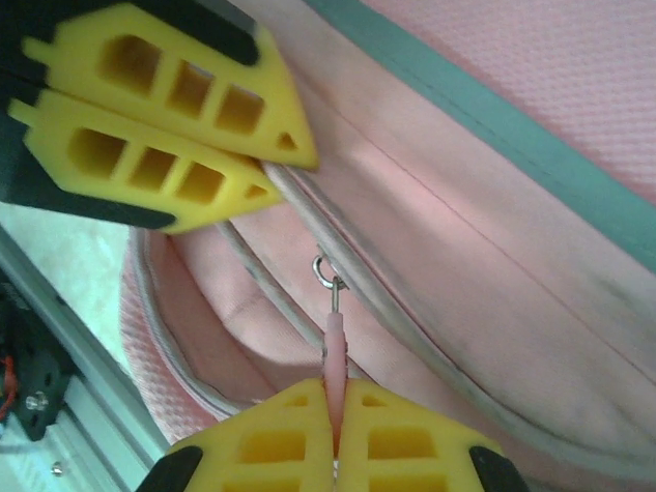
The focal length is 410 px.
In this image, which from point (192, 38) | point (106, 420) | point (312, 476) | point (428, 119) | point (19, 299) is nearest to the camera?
point (312, 476)

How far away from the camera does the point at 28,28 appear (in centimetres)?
7.0

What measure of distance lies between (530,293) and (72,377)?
314 mm

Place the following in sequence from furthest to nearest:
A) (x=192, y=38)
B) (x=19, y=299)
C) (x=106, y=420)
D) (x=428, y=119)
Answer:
(x=19, y=299) > (x=106, y=420) > (x=428, y=119) > (x=192, y=38)

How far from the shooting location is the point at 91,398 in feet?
0.901

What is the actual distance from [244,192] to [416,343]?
59mm

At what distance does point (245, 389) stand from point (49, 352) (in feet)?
0.792

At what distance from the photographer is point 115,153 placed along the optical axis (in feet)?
0.312

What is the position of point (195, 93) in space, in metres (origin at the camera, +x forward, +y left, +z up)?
(0.093, 0.030, 0.035)

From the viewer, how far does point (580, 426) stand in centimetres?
8.5

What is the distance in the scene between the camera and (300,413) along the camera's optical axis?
0.074 meters

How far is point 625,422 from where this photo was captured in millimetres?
82

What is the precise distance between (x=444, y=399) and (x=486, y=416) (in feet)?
0.033

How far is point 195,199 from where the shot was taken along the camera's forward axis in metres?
0.106

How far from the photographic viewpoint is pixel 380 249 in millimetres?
102

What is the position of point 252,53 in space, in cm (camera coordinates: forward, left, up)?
(8.7, 1.6, 4.1)

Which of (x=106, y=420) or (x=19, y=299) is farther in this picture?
(x=19, y=299)

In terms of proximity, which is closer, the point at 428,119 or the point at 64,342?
the point at 428,119

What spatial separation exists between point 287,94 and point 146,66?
0.031m

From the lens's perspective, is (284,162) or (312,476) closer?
(312,476)

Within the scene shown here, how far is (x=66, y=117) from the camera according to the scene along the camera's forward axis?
3.16 inches

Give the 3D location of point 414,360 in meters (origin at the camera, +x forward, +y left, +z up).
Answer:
(0.100, -0.021, -0.028)
